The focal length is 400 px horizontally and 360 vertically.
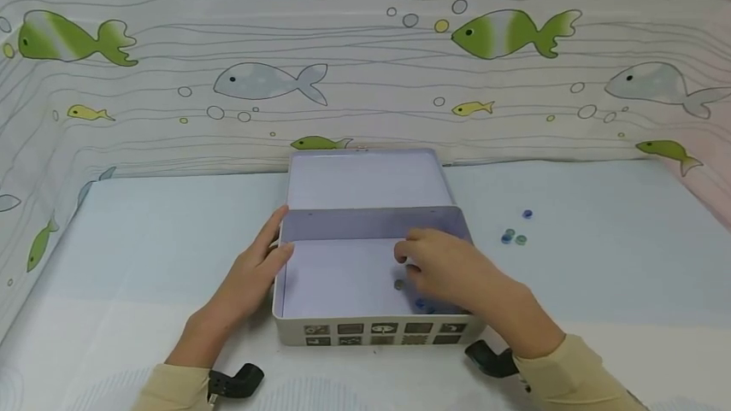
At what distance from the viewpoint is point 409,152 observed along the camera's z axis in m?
0.699

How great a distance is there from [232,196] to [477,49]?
0.451 metres

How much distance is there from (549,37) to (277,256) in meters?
0.498

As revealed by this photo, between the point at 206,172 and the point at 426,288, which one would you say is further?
the point at 206,172

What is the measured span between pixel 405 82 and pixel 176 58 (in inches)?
12.83

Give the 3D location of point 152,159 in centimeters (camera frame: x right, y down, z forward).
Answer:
(-36.3, -8.8, 64.8)

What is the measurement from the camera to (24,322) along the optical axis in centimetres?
46.3

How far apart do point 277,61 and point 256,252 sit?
302 mm

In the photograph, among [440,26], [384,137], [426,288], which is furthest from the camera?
[384,137]

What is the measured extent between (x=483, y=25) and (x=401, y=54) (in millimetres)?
112

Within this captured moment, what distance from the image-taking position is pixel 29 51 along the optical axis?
18.28 inches

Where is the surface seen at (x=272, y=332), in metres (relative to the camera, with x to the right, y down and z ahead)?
(-0.114, 0.174, 0.481)

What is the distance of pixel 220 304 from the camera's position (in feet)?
1.385

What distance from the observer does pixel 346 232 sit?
0.565m

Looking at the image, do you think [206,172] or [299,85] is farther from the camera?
[206,172]

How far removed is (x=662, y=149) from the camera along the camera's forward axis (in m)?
0.739

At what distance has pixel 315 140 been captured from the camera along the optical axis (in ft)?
2.204

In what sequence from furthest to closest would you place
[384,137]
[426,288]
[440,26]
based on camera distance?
1. [384,137]
2. [440,26]
3. [426,288]

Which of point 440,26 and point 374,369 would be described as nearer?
point 374,369

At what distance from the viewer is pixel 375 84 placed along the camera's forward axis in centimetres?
60.3

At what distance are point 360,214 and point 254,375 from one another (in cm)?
26.4

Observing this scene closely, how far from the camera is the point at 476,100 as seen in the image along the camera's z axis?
643mm

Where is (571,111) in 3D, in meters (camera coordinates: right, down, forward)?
(0.331, -0.171, 0.695)
